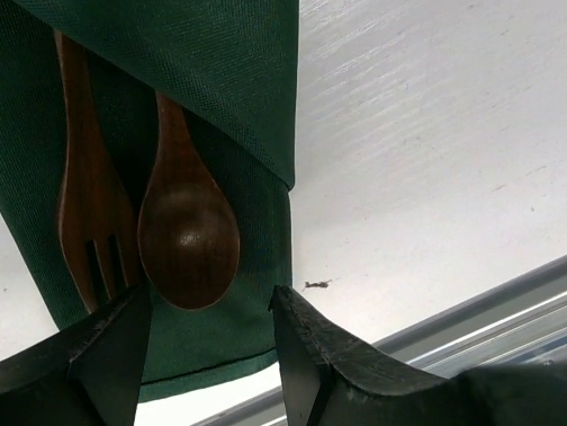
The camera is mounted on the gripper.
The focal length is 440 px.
If the hand keeps moving straight where it points, how far until the fingertips are level with the brown fork located at (96, 215) (m)?
0.005 metres
left or right of the gripper, the brown fork located at (96, 215)?
left
How far away from the fingertips is the cloth located at (204, 35) (m)?
0.080 metres
